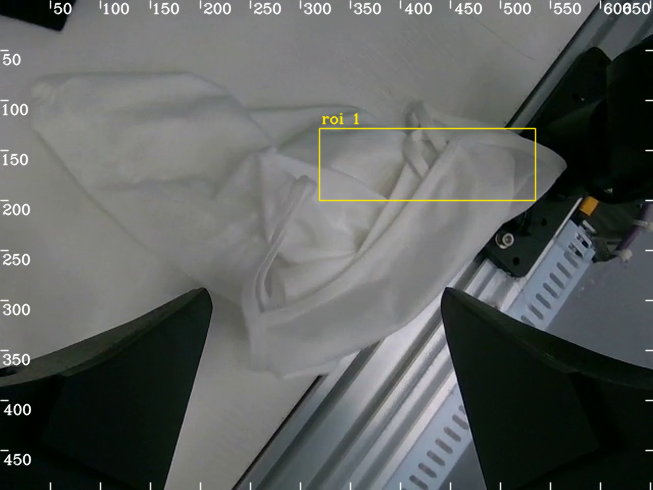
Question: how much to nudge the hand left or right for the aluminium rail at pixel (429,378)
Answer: Right: 77 mm

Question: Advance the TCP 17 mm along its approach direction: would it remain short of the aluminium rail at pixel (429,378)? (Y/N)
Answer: Y

